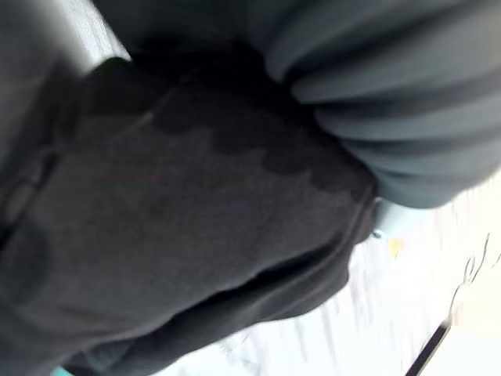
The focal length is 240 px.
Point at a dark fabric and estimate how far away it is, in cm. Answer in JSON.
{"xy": [196, 213], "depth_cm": 6.9}
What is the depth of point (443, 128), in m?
0.063
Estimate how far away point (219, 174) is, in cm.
7.2
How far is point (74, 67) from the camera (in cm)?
8.9
